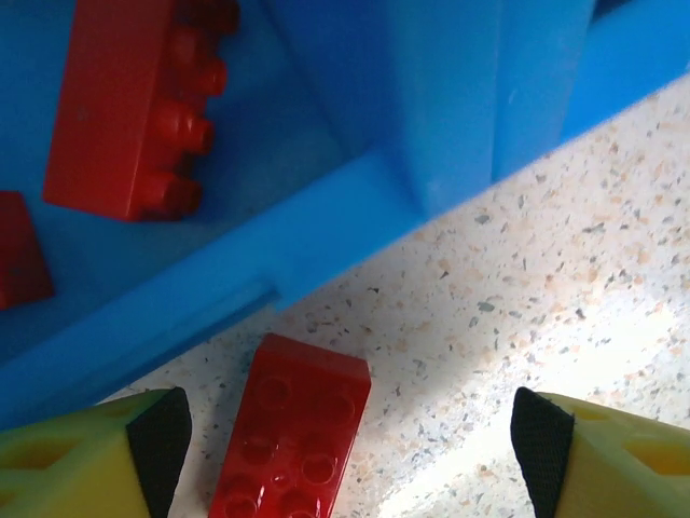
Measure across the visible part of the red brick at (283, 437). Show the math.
True size ≈ 3.1 cm
Edges: (235, 423), (349, 456)
Apparent size = √((349 - 235)² + (456 - 423)²) = 119 px
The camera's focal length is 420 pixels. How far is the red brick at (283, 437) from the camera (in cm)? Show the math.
Depth = focal length · true size / apparent size = 420 · 3.1 / 119 = 10.9 cm
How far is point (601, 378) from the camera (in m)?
0.129
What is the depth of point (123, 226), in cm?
12.3
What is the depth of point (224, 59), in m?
0.121
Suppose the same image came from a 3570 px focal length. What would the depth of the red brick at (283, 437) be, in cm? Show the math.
Depth = focal length · true size / apparent size = 3570 · 3.1 / 119 = 93.0 cm
